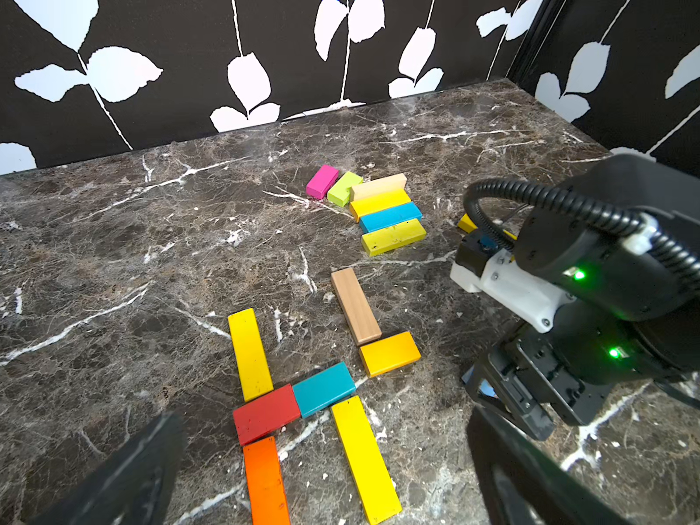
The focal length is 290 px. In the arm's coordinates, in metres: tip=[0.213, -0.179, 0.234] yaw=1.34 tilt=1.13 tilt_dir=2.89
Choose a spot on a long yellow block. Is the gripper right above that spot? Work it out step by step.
Long yellow block: pixel (379, 498)
Where the gripper would land: (310, 470)
Offset right in the image ≈ 0.058 m
Offset up in the image ≈ -0.019 m
Image right, in the arm's axes = (cos(yaw), sin(yaw)) = (cos(1.34), sin(1.34)) = (0.229, 0.973)
Image up, in the arm's axes = (-sin(yaw), cos(yaw)) = (-0.973, 0.229)
Move = offset right × image right + offset up × image up = 0.058 × (0.229, 0.973) + (-0.019) × (-0.973, 0.229) = (0.032, 0.052) m
New position = tip + move = (0.213, -0.179) + (0.032, 0.052) = (0.245, -0.127) m
Distance to move = √(0.032² + 0.052²) = 0.061 m
Lined up (within 0.02 m)? 0.061 ≥ 0.02, so no
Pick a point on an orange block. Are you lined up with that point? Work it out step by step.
Orange block: pixel (268, 502)
Where the gripper would land: (310, 470)
Offset right in the image ≈ -0.035 m
Offset up in the image ≈ -0.022 m
Image right, in the arm's axes = (cos(yaw), sin(yaw)) = (cos(1.34), sin(1.34)) = (0.229, 0.973)
Image up, in the arm's axes = (-sin(yaw), cos(yaw)) = (-0.973, 0.229)
Move = offset right × image right + offset up × image up = -0.035 × (0.229, 0.973) + (-0.022) × (-0.973, 0.229) = (0.013, -0.039) m
New position = tip + move = (0.213, -0.179) + (0.013, -0.039) = (0.226, -0.218) m
Distance to move = √(0.013² + (-0.039)²) = 0.041 m
Lined up (within 0.02 m)? 0.041 ≥ 0.02, so no
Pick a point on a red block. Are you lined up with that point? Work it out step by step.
Red block: pixel (268, 412)
Where the gripper would land: (310, 470)
Offset right in the image ≈ -0.042 m
Offset up in the image ≈ 0.042 m
Image right, in the arm's axes = (cos(yaw), sin(yaw)) = (cos(1.34), sin(1.34)) = (0.229, 0.973)
Image up, in the arm's axes = (-sin(yaw), cos(yaw)) = (-0.973, 0.229)
Move = offset right × image right + offset up × image up = -0.042 × (0.229, 0.973) + 0.042 × (-0.973, 0.229) = (-0.050, -0.031) m
New position = tip + move = (0.213, -0.179) + (-0.050, -0.031) = (0.163, -0.210) m
Distance to move = √((-0.050)² + (-0.031)²) = 0.059 m
Lined up (within 0.02 m)? 0.059 ≥ 0.02, so no
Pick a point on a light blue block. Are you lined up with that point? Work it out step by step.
Light blue block: pixel (327, 387)
Where the gripper would land: (310, 470)
Offset right in the image ≈ 0.014 m
Offset up in the image ≈ 0.063 m
Image right, in the arm's axes = (cos(yaw), sin(yaw)) = (cos(1.34), sin(1.34)) = (0.229, 0.973)
Image up, in the arm's axes = (-sin(yaw), cos(yaw)) = (-0.973, 0.229)
Move = offset right × image right + offset up × image up = 0.014 × (0.229, 0.973) + 0.063 × (-0.973, 0.229) = (-0.058, 0.028) m
New position = tip + move = (0.213, -0.179) + (-0.058, 0.028) = (0.155, -0.151) m
Distance to move = √((-0.058)² + 0.028²) = 0.064 m
Lined up (within 0.02 m)? 0.064 ≥ 0.02, so no
